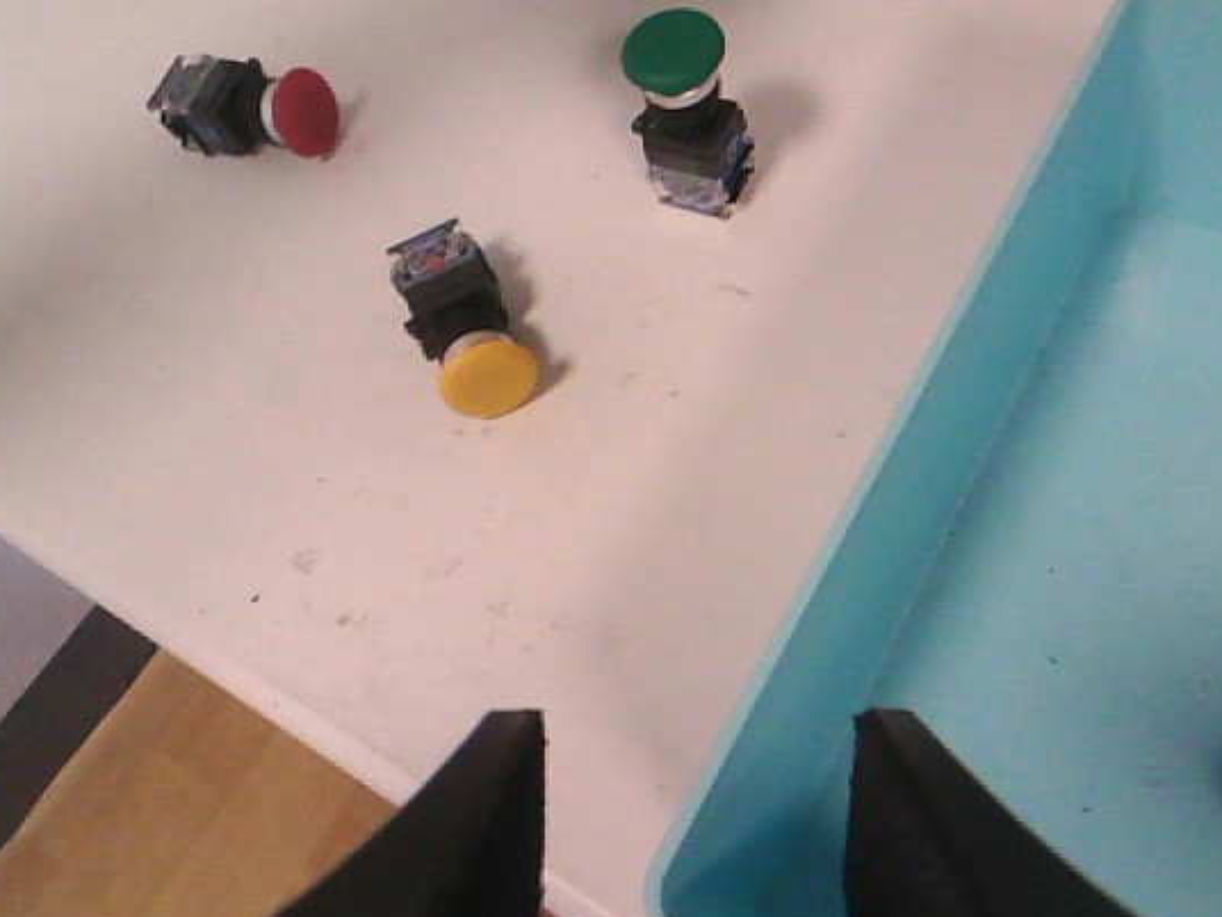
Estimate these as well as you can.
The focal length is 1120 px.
Checking: how far is the yellow button at pixel (489,377) from my camera right now? I need it in cm. Round it. Digits only.

42

The yellow button at pixel (489,377) — how wide is it in reality? I need it in cm. Round it. Digits only.

4

Please check if the red button at pixel (302,103)'s width goes beyond 4 centimeters. True or false?

False

Depth-wise, which is further back, the light turquoise plastic box or the red button at pixel (302,103)?

red button

